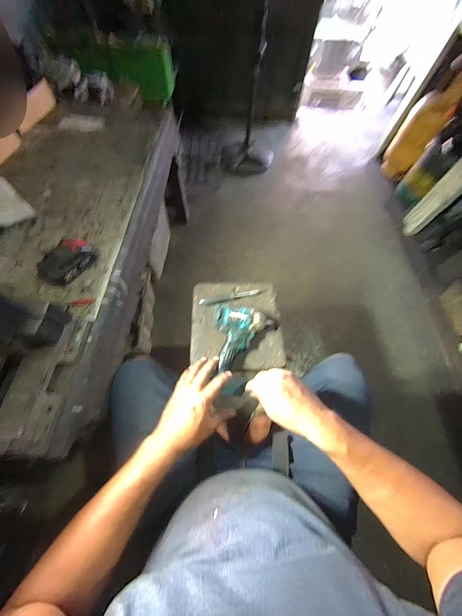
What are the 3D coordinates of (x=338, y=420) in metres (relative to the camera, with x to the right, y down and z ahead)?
(0.171, 0.180, 0.347)

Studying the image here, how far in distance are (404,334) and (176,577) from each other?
1.280 meters

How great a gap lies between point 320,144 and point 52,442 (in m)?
2.437

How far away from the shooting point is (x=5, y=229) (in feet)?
1.924

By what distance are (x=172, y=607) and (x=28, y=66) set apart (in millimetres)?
1595

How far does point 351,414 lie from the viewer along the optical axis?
50.4 centimetres

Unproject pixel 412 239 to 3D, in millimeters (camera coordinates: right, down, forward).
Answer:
(1075, -404, 1288)

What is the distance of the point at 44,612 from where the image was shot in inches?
9.43

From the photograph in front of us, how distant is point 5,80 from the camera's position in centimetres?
77.7

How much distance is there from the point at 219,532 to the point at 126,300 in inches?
20.01

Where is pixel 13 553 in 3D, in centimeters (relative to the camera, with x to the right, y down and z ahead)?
(-64.4, 72.5, 64.2)

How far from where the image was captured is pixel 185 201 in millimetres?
1273

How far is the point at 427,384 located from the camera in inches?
40.88

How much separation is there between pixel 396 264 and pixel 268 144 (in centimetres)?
139.0

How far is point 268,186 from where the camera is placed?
1.611 meters

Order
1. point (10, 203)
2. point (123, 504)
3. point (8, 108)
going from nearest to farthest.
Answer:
1. point (123, 504)
2. point (10, 203)
3. point (8, 108)

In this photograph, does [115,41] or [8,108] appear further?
[115,41]

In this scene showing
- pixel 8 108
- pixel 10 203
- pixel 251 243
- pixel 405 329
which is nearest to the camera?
pixel 10 203

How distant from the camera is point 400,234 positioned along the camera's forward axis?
4.399 ft

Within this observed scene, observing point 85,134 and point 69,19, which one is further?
point 69,19

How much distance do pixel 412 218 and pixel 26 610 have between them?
186.1 centimetres

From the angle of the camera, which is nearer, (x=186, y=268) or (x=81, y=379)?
(x=81, y=379)

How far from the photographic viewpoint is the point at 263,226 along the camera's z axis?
1.405m
